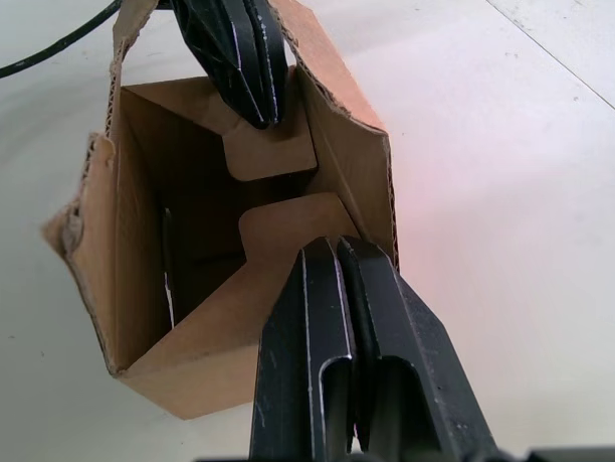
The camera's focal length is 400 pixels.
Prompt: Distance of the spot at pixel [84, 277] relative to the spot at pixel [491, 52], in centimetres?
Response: 28.9

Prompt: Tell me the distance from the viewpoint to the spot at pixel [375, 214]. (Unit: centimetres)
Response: 10.0

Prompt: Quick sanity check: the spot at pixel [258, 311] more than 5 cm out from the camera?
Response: yes

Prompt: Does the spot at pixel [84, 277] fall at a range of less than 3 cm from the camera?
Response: no

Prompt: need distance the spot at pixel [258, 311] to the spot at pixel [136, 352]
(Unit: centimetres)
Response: 3.2

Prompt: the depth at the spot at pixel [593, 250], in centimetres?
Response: 17.7

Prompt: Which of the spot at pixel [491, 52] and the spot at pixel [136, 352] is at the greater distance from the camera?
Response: spot at pixel [491, 52]

